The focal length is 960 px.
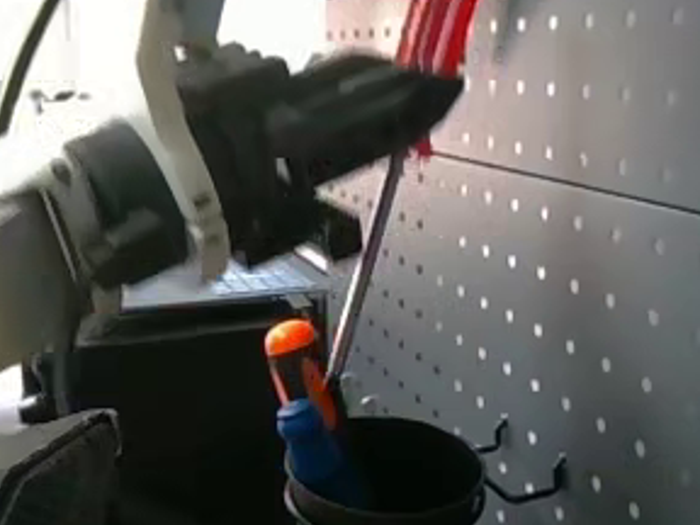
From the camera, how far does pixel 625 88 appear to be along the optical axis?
350 millimetres

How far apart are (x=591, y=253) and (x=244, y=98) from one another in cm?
15.6

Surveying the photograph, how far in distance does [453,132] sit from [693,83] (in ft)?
0.588

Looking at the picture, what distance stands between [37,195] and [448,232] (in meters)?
0.263

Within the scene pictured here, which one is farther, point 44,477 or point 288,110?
point 288,110

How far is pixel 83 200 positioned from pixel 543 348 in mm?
219

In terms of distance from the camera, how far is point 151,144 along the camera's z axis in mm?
281

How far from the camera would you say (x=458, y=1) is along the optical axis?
0.410m

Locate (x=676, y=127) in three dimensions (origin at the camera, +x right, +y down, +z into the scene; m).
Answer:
(0.109, -0.044, 0.324)

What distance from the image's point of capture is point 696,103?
1.030 ft

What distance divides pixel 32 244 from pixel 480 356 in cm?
25.8

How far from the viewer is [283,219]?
314 millimetres

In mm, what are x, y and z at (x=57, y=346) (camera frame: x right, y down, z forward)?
(-91, 27, 295)

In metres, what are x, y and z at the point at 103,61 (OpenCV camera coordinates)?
(-0.071, -0.057, 0.281)

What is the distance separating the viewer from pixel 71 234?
28.3 centimetres

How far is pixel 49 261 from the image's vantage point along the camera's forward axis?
0.285 meters

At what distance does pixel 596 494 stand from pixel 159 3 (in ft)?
0.832

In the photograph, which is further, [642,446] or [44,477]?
[642,446]

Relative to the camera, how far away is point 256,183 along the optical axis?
30.0 centimetres

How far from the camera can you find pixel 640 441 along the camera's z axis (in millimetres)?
353
